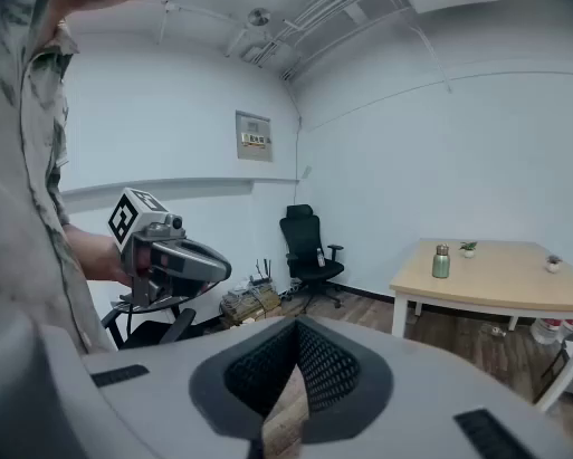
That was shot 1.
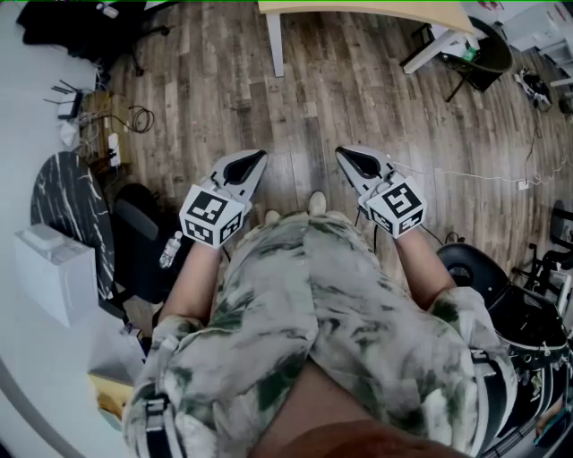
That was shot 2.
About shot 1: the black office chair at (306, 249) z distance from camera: 231 cm
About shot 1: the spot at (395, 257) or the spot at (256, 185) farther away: the spot at (256, 185)
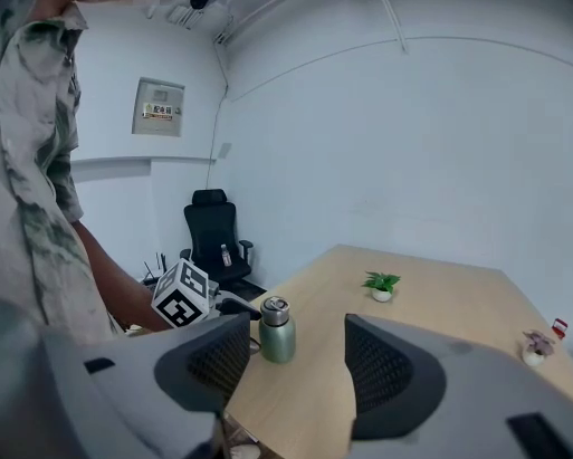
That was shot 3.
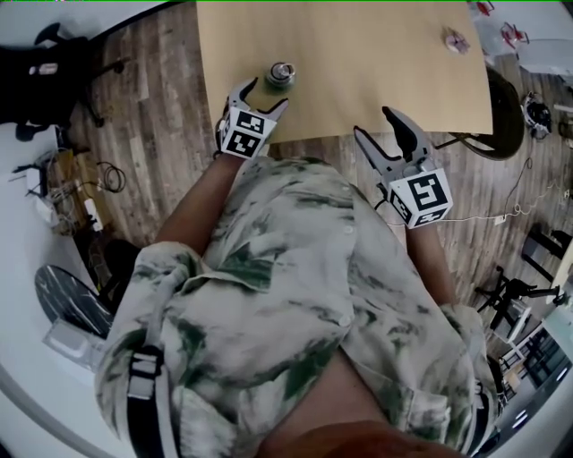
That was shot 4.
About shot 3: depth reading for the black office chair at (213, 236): 188 cm
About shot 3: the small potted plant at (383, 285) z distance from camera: 48 cm
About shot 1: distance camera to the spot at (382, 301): 188 cm
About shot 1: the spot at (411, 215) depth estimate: 151 cm
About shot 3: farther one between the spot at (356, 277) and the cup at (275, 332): the spot at (356, 277)
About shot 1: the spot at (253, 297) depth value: 179 cm
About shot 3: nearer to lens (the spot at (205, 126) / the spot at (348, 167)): the spot at (348, 167)
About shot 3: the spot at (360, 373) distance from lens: 7 cm
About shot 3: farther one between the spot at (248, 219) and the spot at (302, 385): the spot at (248, 219)
